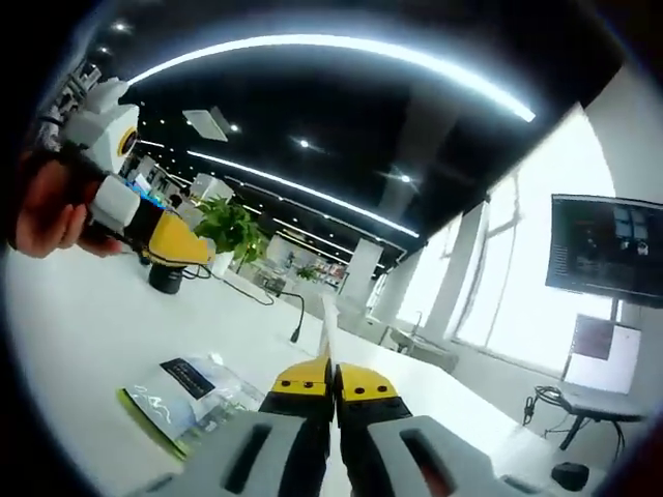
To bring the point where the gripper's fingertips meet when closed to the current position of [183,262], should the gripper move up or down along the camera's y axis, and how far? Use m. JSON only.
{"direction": "up", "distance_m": 0.051}

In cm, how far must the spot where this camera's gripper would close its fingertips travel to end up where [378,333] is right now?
293.7

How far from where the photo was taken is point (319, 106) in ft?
7.713

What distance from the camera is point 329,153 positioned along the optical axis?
10.536ft

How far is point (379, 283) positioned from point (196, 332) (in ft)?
18.572

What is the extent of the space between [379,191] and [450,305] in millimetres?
2293

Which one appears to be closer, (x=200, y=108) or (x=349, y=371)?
(x=349, y=371)

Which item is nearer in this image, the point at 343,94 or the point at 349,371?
the point at 349,371

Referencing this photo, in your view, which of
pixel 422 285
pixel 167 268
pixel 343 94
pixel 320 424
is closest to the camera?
pixel 320 424

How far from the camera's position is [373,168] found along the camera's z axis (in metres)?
3.161

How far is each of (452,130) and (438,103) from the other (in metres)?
0.390

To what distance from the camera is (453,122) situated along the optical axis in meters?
1.850

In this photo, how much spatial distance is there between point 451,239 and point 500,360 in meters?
2.375

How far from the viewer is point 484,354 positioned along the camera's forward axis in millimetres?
1288

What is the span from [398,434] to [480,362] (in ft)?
5.819

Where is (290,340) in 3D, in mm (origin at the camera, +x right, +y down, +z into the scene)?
(-136, 218, 523)

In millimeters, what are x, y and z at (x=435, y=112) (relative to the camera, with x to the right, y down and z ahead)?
(995, -1546, 1845)

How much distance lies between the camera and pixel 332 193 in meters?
4.269

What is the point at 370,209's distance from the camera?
4.312 m

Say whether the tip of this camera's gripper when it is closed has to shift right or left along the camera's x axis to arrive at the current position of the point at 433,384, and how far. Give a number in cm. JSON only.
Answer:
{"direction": "right", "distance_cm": 29.3}

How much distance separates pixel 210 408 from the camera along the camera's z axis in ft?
0.452

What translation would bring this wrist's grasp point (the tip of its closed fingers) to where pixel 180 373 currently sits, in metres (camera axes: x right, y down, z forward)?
(-0.175, 0.064, 0.023)

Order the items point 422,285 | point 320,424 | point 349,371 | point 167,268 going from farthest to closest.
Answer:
point 422,285, point 167,268, point 349,371, point 320,424

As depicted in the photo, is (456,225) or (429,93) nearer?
(429,93)

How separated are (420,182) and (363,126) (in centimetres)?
119.9

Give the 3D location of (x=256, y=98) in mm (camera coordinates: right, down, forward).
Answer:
(-1285, -2312, 2435)

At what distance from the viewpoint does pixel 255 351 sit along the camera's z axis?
360 millimetres
